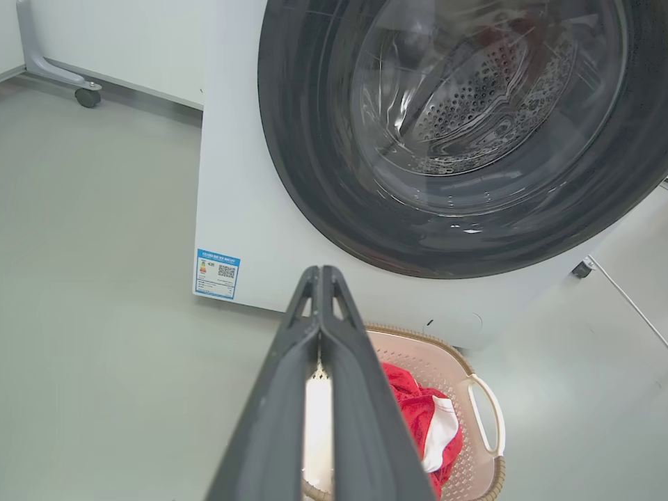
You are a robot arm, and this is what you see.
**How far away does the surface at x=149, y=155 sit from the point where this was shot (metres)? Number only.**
0.910

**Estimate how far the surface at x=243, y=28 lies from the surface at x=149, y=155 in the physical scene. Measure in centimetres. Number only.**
70.7

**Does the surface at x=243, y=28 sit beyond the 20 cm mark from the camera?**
Yes

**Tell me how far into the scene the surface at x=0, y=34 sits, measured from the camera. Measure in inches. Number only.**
32.7

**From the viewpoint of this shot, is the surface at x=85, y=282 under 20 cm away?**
No

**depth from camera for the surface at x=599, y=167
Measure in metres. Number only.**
0.430

